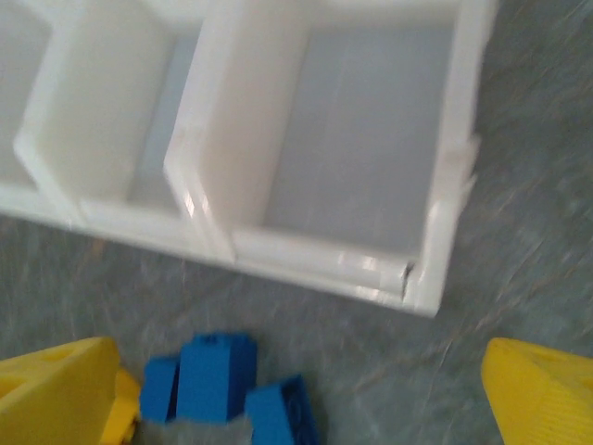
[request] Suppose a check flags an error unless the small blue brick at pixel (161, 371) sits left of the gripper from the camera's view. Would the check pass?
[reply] yes
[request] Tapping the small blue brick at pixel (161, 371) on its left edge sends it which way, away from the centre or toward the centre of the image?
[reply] toward the centre
